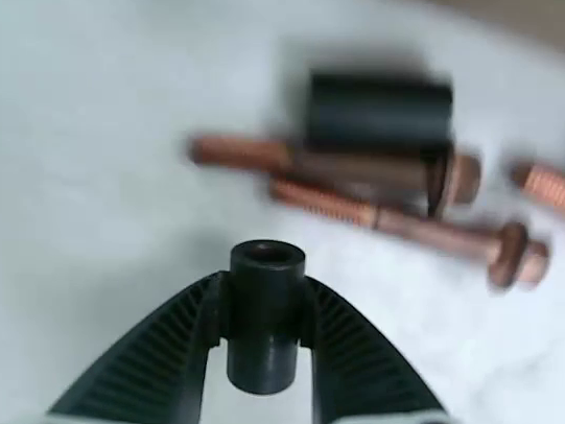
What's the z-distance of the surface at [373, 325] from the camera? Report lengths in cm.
11.1 cm from the camera.
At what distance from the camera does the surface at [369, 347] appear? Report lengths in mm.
The camera is 103 mm from the surface at [369, 347].
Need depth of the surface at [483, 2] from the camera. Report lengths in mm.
Depth: 114 mm.
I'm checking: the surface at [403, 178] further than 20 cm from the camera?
nope
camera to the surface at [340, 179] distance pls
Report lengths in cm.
It's roughly 12.4 cm from the lens.
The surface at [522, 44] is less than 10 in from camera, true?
yep
